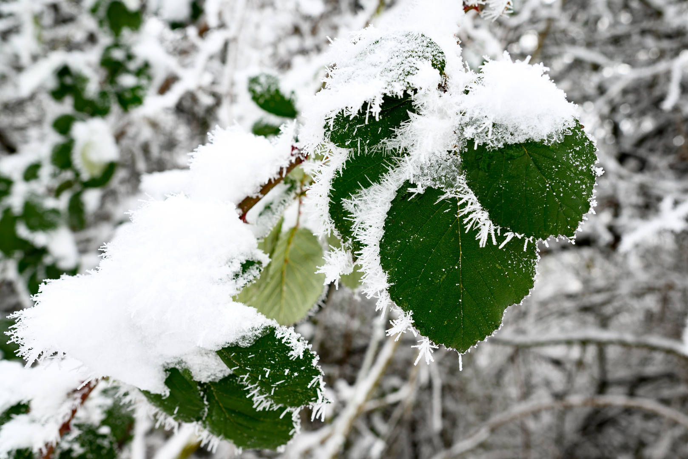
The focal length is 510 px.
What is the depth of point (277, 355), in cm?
19.3
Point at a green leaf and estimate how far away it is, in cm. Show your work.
Position in the image: (450, 270)
Edges: (389, 209), (501, 322)
Size in pixels = sqrt((501 - 389)^2 + (322 - 209)^2) = 159 px
Real size: about 5.8 cm
Depth = focal length * real size / size in pixels = 510 * 5.8 / 159 = 18.6 cm
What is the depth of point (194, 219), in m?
0.207
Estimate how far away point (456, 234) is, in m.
0.186
